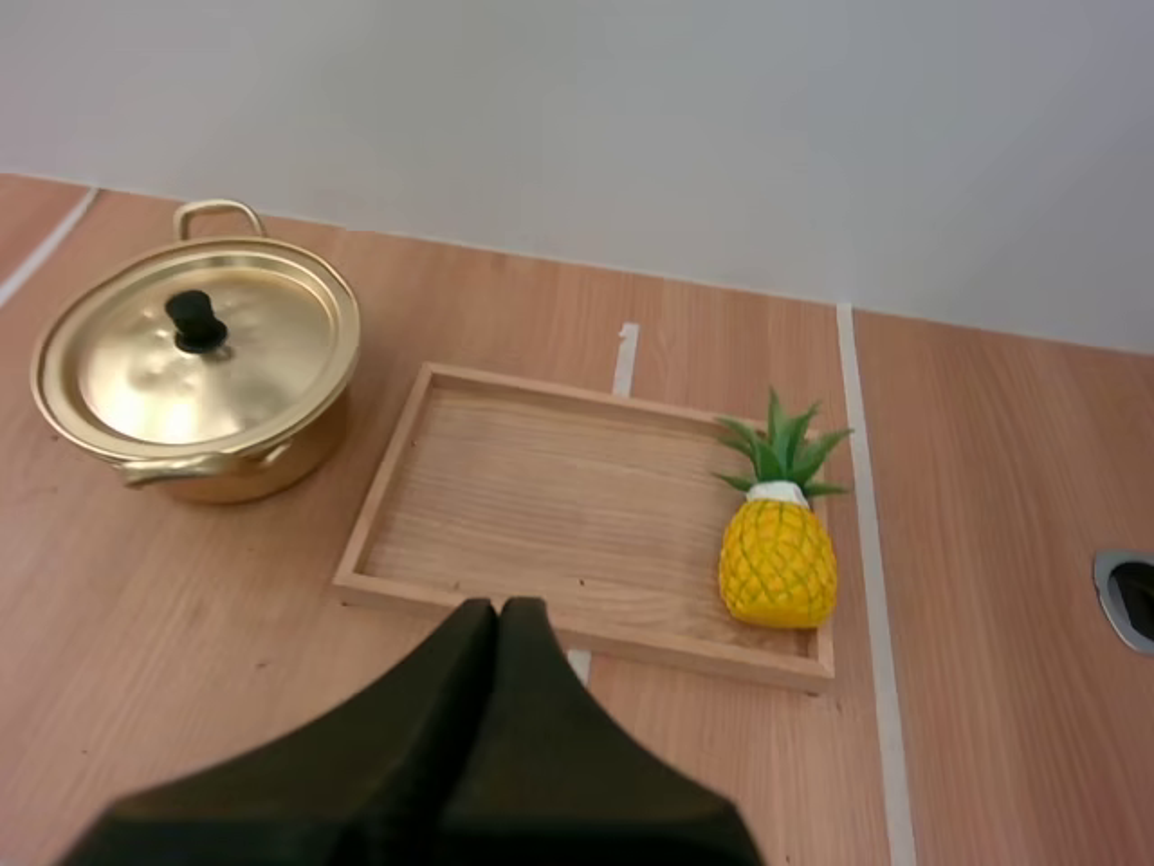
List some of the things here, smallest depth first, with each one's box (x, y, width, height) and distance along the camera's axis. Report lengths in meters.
- yellow toy pineapple: [719, 392, 132, 236], 0.343 m
- gold pot: [32, 200, 329, 302], 0.375 m
- wooden tray: [335, 364, 498, 329], 0.420 m

